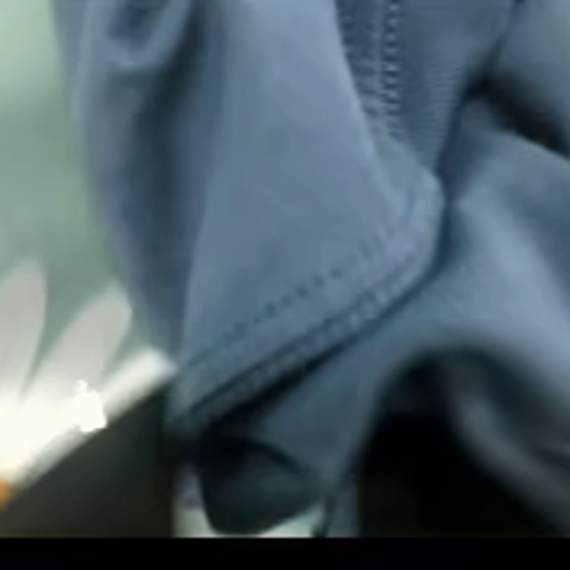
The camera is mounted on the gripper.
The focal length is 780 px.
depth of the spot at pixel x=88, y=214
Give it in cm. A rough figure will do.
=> The spot at pixel x=88, y=214 sits about 16 centimetres away.
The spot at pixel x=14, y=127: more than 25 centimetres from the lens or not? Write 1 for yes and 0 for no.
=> 0
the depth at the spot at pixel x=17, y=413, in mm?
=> Roughly 165 millimetres.
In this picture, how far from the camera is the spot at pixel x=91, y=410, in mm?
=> 177 millimetres, roughly.
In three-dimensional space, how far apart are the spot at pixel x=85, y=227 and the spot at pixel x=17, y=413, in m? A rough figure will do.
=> Approximately 0.04 metres.
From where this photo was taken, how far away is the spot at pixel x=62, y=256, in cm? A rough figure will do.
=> Roughly 16 centimetres from the viewpoint.
